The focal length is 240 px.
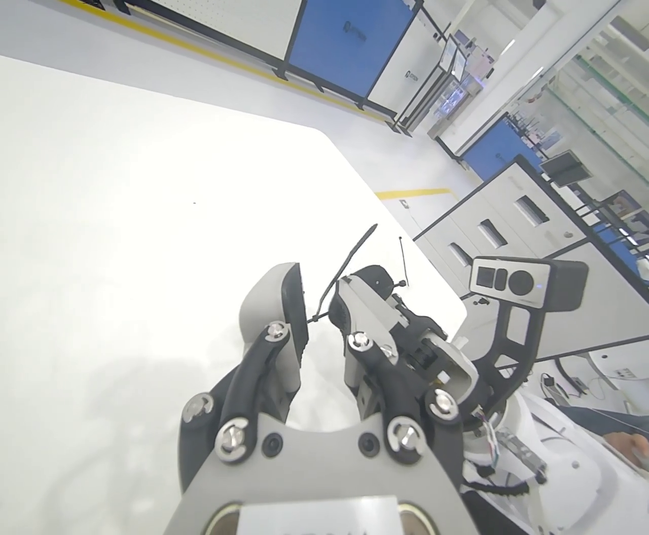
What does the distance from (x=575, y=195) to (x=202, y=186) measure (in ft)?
12.65

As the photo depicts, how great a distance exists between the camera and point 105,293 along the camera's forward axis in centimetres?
19.0

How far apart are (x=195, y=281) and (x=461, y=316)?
49.3cm

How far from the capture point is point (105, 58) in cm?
111.2

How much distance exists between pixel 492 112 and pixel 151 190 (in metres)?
4.29

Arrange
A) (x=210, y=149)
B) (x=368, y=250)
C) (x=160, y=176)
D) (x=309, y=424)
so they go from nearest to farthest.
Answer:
1. (x=309, y=424)
2. (x=160, y=176)
3. (x=210, y=149)
4. (x=368, y=250)

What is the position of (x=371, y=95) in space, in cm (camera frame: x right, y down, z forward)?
(65.4, -219.4, 270.4)

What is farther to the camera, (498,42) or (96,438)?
(498,42)

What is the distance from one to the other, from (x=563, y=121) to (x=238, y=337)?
4.62 metres

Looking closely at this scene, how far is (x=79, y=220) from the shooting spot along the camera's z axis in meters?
0.20

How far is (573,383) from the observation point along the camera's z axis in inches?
81.19

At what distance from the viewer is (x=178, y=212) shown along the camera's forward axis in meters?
0.26

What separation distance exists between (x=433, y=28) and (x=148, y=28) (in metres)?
2.69

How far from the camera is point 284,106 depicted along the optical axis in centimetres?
182.5

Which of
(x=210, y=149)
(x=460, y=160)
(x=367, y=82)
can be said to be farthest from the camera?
(x=460, y=160)

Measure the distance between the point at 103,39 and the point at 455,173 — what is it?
3.80m

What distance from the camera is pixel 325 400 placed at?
24.3 centimetres

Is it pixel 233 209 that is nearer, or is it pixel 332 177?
pixel 233 209

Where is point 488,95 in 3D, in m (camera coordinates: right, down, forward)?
(2.269, -2.463, 2.962)

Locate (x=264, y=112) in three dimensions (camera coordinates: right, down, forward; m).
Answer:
(-0.366, -1.196, 1.631)

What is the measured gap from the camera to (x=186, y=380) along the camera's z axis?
0.19 meters

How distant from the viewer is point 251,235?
30.1cm

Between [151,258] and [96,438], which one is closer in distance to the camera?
[96,438]
